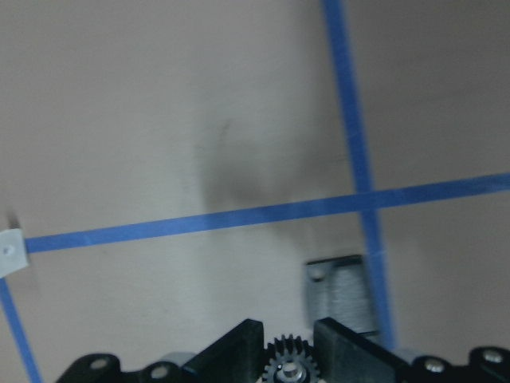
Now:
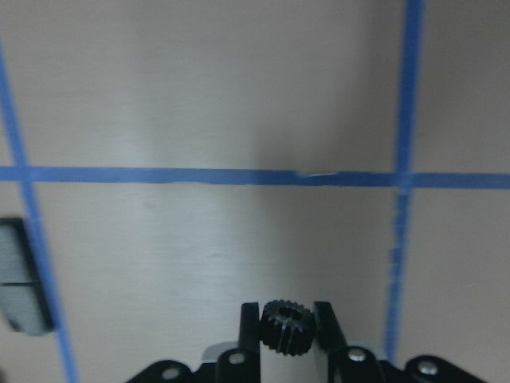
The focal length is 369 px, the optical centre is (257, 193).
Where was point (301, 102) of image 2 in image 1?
out of view
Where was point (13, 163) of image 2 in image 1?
[356, 191]
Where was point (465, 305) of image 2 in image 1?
out of view
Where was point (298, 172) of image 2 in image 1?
out of view
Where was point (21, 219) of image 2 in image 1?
[361, 256]
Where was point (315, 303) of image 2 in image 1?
on the gripper
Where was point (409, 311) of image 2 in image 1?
out of view
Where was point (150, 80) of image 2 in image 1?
out of view
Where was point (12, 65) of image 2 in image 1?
[366, 77]
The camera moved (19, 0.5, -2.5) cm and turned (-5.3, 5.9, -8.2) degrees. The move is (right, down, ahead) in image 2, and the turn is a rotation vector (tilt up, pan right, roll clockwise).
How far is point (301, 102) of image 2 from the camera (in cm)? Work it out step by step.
Match in image 1: out of view, so can't triangulate
Depth ≈ 21.5 cm
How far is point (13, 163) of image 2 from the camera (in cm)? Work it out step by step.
Match in image 1: (356, 191)
Lens distortion: small
Corrected for the turn = (356, 191) rotated by (5.3, -5.9, 8.2) degrees = (318, 168)
Shift in x = 318 - 13 = 305 px
Pixels from centre = 318 - 257 = 61 px
Depth = (focal length × move right - pixels from centre × move ahead) / shift = (369 × 19 - 61 × (-2.5)) / 305 = (7011 - (-152.5)) / 305 = 7163.5 / 305 = 23.5 cm
